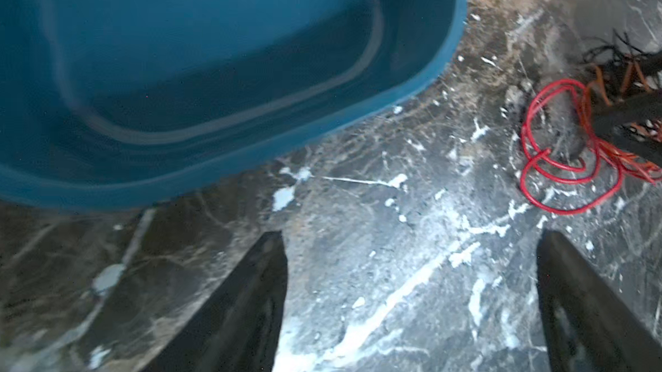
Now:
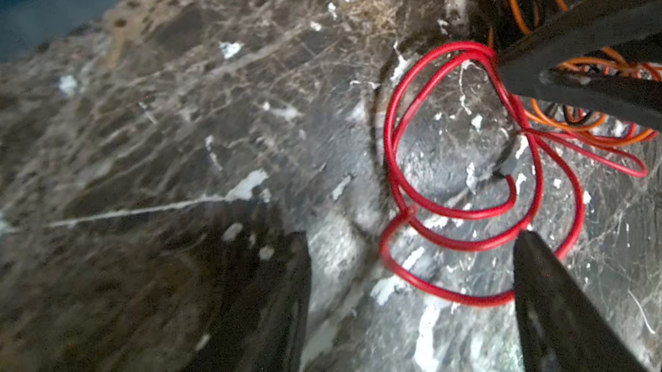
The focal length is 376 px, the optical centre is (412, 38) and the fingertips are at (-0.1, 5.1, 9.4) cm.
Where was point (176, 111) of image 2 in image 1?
[373, 136]
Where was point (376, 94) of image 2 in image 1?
[462, 145]
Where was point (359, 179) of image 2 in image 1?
[449, 192]
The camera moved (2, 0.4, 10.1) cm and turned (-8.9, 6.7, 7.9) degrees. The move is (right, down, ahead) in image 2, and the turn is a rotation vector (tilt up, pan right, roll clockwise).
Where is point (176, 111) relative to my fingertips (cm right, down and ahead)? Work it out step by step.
Match in image 1: (373, 136)
Lens distortion: small
With the camera's turn undone = (373, 136) rotated by (8.9, -6.7, -7.9) degrees = (339, 84)
Disparity in x = 339 − 176 = 163 px
Pixels from centre = 339 − 412 = -73 px
Depth = (focal length × move right − pixels from centre × move ahead) / disparity = (376 × 2 − (-73) × 10.1) / 163 = (752 − (-737.3)) / 163 = 1489.3 / 163 = 9.1 cm
Right of the camera ≈ -5.7 cm
Down from the camera ≈ 1.6 cm
From the fingertips = (right, down, depth) − fingertips = (-5.7, 1.6, 9.1) − (-0.1, 5.1, 9.4) = (-5.6, -3.5, -0.3) cm
Between the fingers? no
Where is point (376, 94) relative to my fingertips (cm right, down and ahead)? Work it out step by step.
Match in image 1: (462, 145)
Lens distortion: small
With the camera's turn undone = (462, 145) rotated by (8.9, -6.7, -7.9) degrees = (427, 79)
Disparity in x = 427 − 376 = 51 px
Pixels from centre = 427 − 412 = 15 px
Depth = (focal length × move right − pixels from centre × move ahead) / disparity = (376 × 2 − 15 × 10.1) / 51 = (752 − 151.5) / 51 = 600.5 / 51 = 11.8 cm
Right of the camera ≈ -1.1 cm
Down from the camera ≈ 1.6 cm
From the fingertips = (right, down, depth) − fingertips = (-1.1, 1.6, 11.8) − (-0.1, 5.1, 9.4) = (-1.0, -3.5, 2.4) cm
Between the fingers? no
